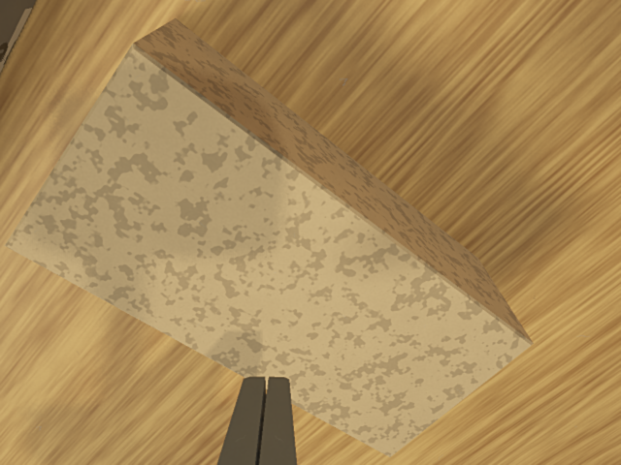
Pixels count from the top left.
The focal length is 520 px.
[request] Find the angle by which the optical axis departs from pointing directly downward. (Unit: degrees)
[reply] 28
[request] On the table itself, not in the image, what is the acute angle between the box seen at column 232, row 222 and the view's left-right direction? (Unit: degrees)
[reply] 39
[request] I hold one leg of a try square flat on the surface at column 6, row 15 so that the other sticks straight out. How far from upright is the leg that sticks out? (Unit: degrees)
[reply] 90
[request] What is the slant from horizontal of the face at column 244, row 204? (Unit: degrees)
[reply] 0
